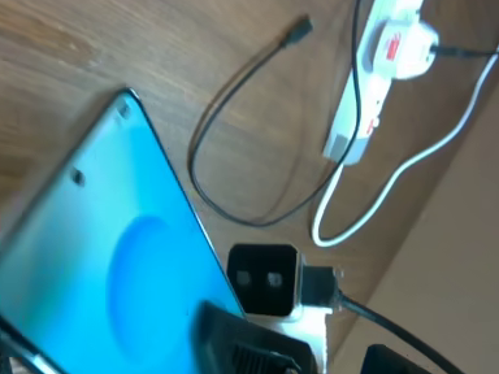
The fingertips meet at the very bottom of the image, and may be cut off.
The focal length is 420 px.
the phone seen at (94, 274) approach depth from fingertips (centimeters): 0.9
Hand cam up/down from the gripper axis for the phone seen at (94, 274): up
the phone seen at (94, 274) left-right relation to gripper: left
